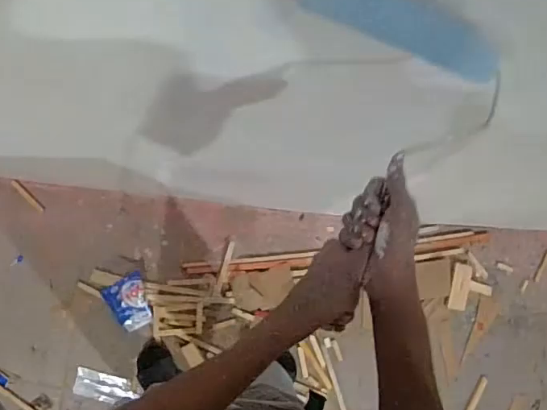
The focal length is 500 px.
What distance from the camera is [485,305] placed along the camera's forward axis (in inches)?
68.12

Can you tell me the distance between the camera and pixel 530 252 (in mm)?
1852

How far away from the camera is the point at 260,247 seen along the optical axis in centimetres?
154.8

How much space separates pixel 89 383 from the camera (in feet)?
4.370

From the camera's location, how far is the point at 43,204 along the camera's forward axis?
1380 mm

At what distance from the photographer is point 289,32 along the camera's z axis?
577 mm

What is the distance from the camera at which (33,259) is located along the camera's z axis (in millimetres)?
1360
